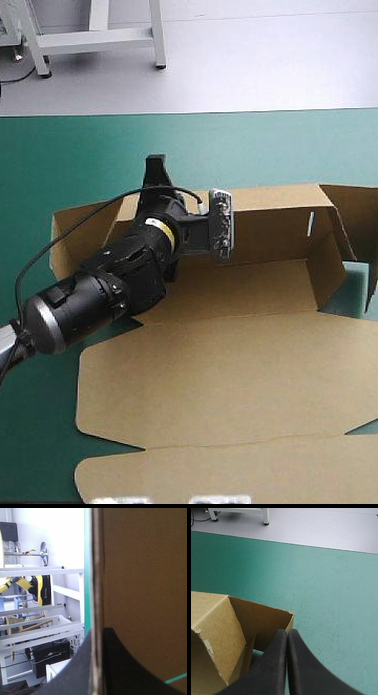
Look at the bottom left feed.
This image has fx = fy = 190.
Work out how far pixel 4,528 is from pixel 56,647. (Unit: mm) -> 3373 mm
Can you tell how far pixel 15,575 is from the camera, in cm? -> 154.4 cm
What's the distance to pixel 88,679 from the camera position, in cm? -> 6.8 cm
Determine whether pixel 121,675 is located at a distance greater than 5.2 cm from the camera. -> Yep
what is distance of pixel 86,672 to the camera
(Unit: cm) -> 7.3 cm
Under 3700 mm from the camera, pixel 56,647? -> Yep
